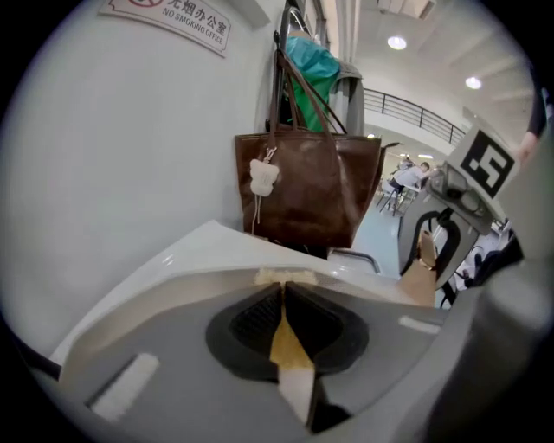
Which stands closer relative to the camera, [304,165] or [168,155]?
[168,155]

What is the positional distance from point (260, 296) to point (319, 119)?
0.335 m

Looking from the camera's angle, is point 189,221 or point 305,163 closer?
point 189,221

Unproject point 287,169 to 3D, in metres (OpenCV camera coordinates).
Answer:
(0.023, -0.118, 0.291)

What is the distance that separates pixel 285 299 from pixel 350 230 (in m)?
0.264

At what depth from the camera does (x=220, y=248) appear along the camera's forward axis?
215mm

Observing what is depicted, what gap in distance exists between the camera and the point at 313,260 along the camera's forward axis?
0.212 m

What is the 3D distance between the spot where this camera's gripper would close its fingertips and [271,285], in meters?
0.016

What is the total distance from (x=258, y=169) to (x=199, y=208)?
0.500 ft

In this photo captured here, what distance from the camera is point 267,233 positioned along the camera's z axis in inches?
14.25

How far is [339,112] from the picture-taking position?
37.2 cm

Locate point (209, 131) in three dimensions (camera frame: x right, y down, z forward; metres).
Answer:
(-0.137, -0.177, 0.213)

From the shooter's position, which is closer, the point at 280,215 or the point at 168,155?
the point at 168,155

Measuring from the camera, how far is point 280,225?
1.122 feet

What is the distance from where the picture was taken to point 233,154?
297 mm

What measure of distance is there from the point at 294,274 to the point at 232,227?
0.970 ft

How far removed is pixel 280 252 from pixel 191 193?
20.6cm

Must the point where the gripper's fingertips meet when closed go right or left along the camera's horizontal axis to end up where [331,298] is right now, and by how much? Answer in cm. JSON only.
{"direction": "right", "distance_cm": 2.7}

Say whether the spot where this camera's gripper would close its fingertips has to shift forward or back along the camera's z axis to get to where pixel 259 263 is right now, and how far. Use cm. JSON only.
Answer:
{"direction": "forward", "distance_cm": 9.1}

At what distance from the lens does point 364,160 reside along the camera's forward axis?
240 millimetres

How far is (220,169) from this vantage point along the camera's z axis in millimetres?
276

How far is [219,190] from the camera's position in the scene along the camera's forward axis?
294mm

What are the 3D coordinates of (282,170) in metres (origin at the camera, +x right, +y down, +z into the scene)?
(0.011, -0.115, 0.295)

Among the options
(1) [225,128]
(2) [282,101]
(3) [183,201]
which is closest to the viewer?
(3) [183,201]

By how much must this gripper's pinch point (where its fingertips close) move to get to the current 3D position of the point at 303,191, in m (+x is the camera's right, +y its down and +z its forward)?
(0.051, -0.119, 0.185)

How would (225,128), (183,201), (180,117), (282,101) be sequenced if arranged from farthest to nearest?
(282,101) > (225,128) > (183,201) > (180,117)

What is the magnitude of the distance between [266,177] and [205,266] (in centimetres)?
20.9
